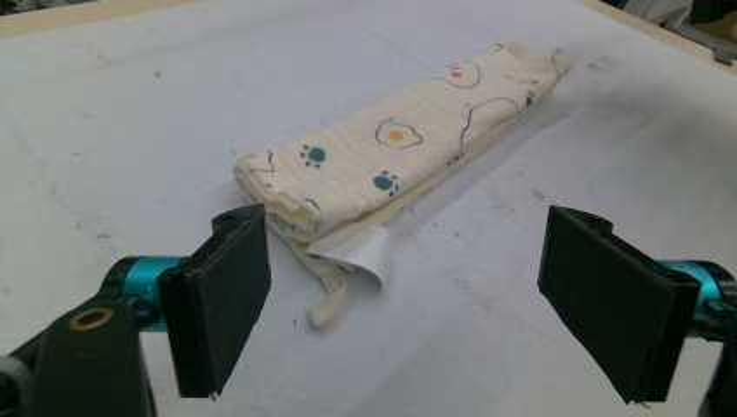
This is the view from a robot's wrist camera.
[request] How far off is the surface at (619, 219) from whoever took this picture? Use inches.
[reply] Around 9.9 in.
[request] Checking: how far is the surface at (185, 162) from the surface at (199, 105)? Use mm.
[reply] 56 mm
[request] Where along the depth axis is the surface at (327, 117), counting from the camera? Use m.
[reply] That's 0.273 m.
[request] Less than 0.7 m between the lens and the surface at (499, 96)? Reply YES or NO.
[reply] YES.
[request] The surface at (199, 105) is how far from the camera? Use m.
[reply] Estimated at 0.260 m.
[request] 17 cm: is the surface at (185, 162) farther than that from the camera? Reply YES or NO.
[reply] YES.
